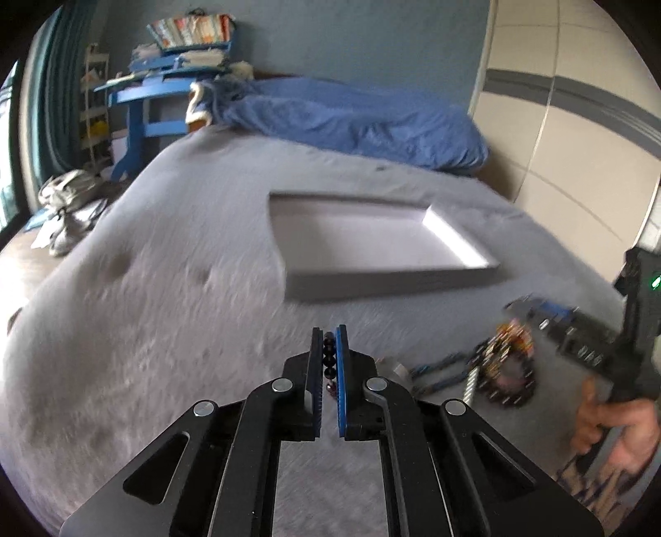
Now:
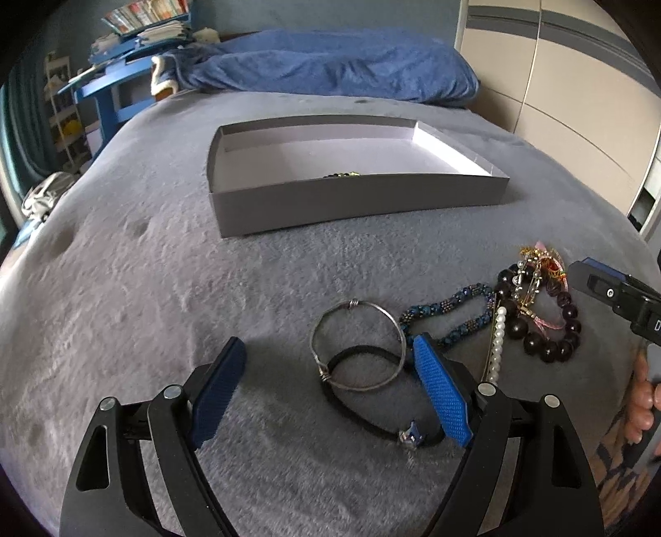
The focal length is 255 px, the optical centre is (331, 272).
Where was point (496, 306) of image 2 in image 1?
[472, 367]
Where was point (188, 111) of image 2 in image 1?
[224, 151]
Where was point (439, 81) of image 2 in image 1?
[452, 149]
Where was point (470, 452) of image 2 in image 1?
on the gripper
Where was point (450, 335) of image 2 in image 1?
[438, 385]
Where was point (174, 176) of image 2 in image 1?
[226, 229]
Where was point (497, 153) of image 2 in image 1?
[495, 230]
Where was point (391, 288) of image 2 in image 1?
[401, 352]
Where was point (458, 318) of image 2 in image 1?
[445, 374]
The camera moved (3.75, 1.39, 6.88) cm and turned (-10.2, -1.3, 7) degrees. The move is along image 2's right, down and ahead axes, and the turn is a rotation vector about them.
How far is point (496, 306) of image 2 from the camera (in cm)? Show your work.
Same point in image 1: (472, 367)
Lens distortion: too large to triangulate
Estimated depth ≈ 13.3 cm
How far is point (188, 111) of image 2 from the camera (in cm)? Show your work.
Same point in image 1: (224, 151)
Lens distortion: too large to triangulate
Estimated depth ≈ 48.6 cm
